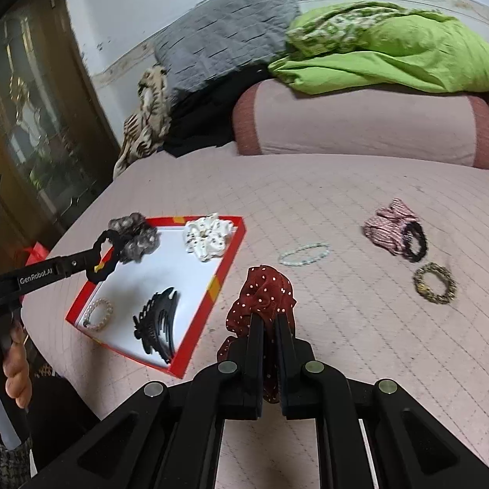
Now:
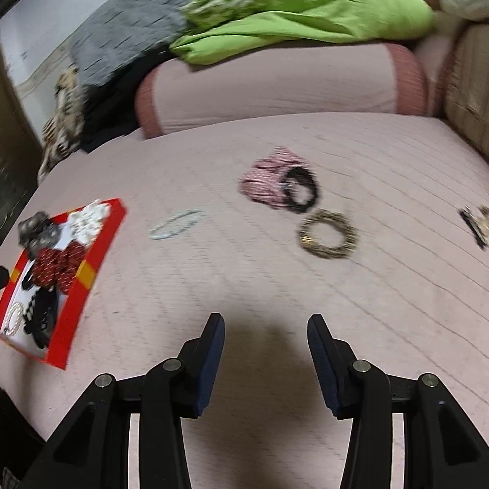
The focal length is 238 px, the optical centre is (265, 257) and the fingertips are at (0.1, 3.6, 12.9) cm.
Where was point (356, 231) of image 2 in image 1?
[454, 283]
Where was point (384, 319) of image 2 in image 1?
[470, 352]
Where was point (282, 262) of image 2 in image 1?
[403, 302]
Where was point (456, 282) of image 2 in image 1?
out of view
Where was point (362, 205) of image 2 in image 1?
[457, 261]
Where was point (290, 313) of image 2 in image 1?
[410, 343]
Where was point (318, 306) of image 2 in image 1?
[429, 339]
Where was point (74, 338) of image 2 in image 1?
[196, 349]
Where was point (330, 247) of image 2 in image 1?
[437, 295]
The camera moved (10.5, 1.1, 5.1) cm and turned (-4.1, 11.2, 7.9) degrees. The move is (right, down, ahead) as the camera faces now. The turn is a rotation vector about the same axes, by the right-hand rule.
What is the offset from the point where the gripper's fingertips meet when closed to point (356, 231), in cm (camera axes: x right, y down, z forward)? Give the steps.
Same point in image 1: (454, 283)
Lens distortion: too large to triangulate
Depth ~ 24.0 cm
Right of the camera ~ 9.7 cm
Down from the camera ~ -2.8 cm
Offset = (right, down, depth) - fingertips = (9.7, -2.8, 24.0) - (0.1, 3.6, 12.9) = (9.6, -6.4, 11.1) cm
Between the fingers? no
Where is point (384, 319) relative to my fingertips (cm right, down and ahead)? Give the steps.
Same point in image 1: (470, 352)
Lens distortion: too large to triangulate
Depth ~ 17.7 cm
Right of the camera ~ 10.0 cm
Down from the camera ~ 5.1 cm
Offset = (right, down, depth) - fingertips = (10.0, 5.1, 17.7) - (0.1, 3.6, 12.9) = (9.9, 1.5, 4.8) cm
Between the fingers? no
